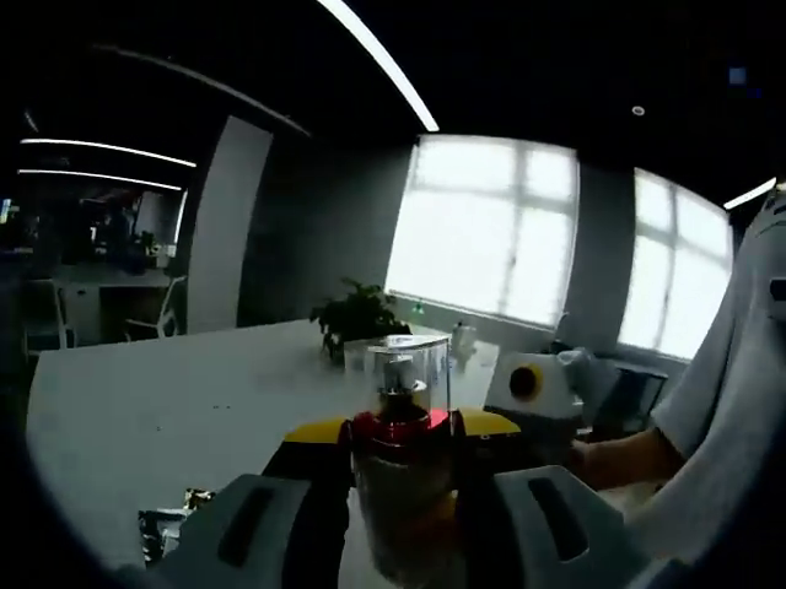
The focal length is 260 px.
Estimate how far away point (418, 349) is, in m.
0.090
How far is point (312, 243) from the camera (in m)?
3.005
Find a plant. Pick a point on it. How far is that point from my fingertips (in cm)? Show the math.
Where the fingertips would meet: at (392, 394), depth ≈ 12.4 cm
Plant: at (364, 315), depth ≈ 105.1 cm
Forward = object depth - fingertip depth = 105.1 - 12.4 = 92.7 cm
Right of the fingertips ≈ -13.5 cm
Down from the fingertips ≈ 3.7 cm
Distance = √(forward² + right² + down²) = √(92.7² + (-13.5)² + 3.7²) = 93.8 cm
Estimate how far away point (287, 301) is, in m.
3.151
